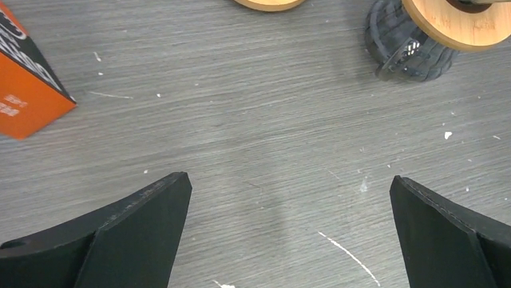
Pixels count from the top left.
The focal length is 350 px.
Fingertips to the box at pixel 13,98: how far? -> 212 mm.
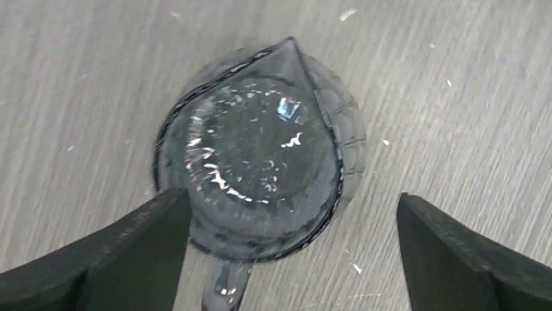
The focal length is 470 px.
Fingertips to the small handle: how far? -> 81 mm.
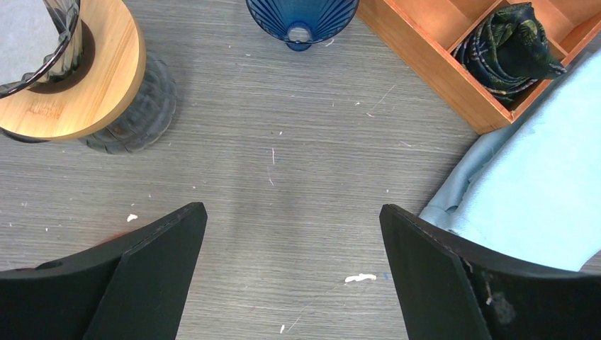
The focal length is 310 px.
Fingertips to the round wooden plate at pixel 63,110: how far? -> 174 mm.
